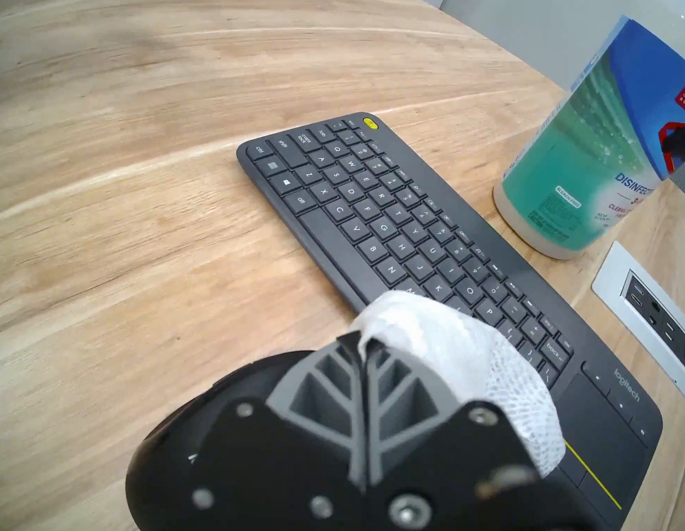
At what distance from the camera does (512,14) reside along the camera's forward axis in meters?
1.98

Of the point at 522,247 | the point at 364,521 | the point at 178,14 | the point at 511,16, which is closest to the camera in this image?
the point at 364,521

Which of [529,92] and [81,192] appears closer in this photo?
[81,192]

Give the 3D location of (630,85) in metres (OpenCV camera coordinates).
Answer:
(0.188, -0.117, 0.179)

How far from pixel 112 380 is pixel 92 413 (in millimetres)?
17

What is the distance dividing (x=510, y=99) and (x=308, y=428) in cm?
59.5

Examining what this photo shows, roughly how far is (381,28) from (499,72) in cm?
24.1

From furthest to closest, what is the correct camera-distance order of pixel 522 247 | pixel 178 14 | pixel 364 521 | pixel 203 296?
pixel 178 14, pixel 522 247, pixel 203 296, pixel 364 521

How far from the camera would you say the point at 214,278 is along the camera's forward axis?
7.48 inches

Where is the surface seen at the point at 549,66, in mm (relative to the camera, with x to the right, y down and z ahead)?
(1382, -1332, 1977)

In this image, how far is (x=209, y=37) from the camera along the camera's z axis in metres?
0.34

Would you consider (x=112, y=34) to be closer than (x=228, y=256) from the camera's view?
No

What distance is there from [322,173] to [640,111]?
22.0cm

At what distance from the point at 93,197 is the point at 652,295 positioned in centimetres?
50.9

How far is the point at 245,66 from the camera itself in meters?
0.33

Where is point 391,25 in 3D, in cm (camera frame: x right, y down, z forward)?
(8.2, -42.0, 54.4)

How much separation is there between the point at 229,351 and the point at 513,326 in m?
0.17

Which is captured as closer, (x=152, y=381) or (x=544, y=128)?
(x=152, y=381)

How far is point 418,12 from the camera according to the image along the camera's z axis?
2.160ft

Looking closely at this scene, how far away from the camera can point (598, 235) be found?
0.26m

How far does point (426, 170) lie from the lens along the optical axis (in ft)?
0.90

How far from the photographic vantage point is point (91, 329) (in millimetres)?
156

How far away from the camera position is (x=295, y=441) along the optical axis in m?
0.06
